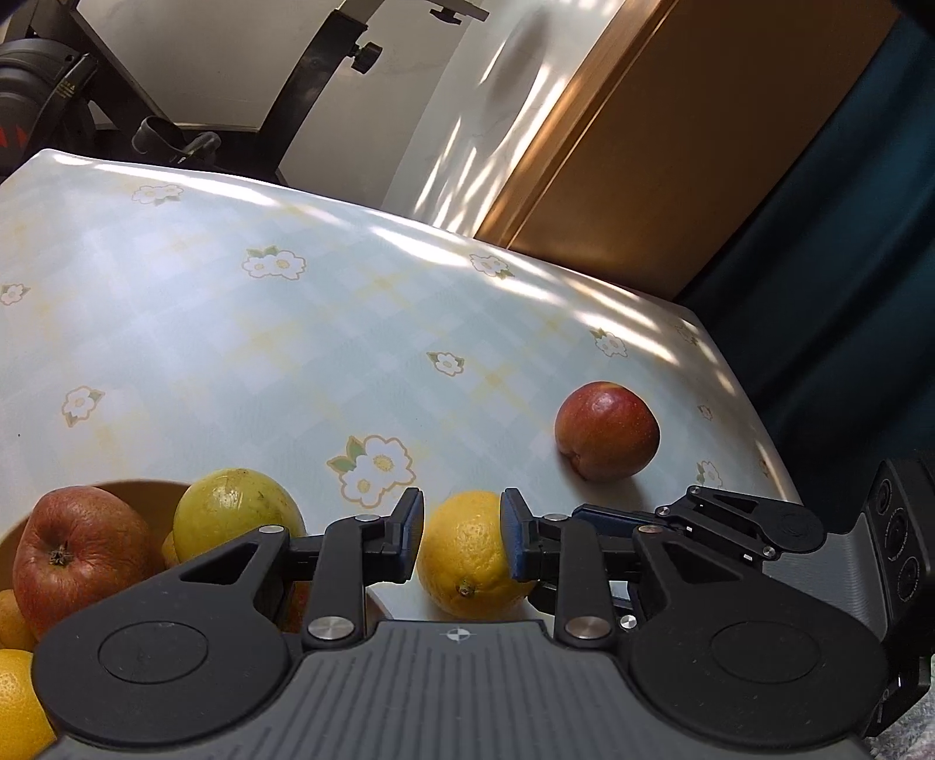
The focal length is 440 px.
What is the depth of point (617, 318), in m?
0.447
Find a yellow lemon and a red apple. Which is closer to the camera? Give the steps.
Yellow lemon: at (468, 550), depth ≈ 14.5 cm
Red apple: at (608, 430), depth ≈ 25.1 cm
Comparison: 14.5 < 25.1
Closer: yellow lemon
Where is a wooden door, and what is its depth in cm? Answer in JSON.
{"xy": [643, 176], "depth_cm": 41.6}
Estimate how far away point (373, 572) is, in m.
0.099
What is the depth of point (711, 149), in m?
0.386
